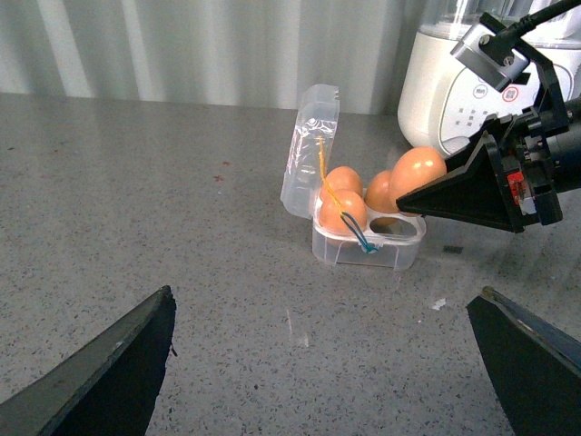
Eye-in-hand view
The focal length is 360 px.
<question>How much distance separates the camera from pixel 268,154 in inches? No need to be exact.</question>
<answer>21</answer>
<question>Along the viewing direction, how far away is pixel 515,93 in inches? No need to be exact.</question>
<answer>17</answer>
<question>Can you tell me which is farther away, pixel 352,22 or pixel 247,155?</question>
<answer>pixel 352,22</answer>
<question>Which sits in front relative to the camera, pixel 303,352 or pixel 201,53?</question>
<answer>pixel 303,352</answer>
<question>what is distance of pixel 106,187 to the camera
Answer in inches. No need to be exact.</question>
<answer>17</answer>
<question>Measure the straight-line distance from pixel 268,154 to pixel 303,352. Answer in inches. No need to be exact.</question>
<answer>14</answer>
